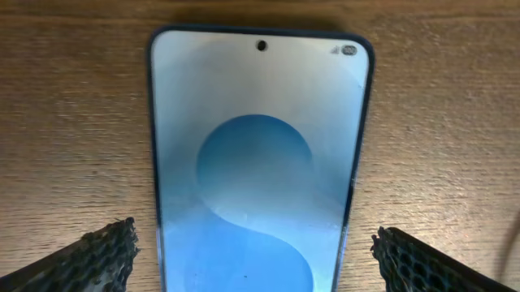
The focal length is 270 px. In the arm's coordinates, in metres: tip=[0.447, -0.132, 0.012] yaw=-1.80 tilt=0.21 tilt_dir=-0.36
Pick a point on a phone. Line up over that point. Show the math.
Phone: pixel (258, 90)
Spot straight below the gripper: (257, 222)
Gap right in the picture: about 0.000 m
Gap up in the picture: about 0.052 m
Picture right, in the arm's axes = (cos(yaw), sin(yaw)) = (cos(-1.80), sin(-1.80)) = (-0.227, -0.974)
Picture up, in the arm's axes = (-sin(yaw), cos(yaw)) = (0.974, -0.227)
Move = gap right * picture right + gap up * picture up = 0.000 * (-0.227, -0.974) + 0.052 * (0.974, -0.227) = (0.051, -0.012) m
Target = tip + move = (0.447, -0.132) + (0.051, -0.012) = (0.498, -0.144) m
Length of the move = sqrt(0.051^2 + (-0.012)^2) = 0.052 m
Lined up before the move (within 0.02 m)? 0.052 >= 0.02, so no
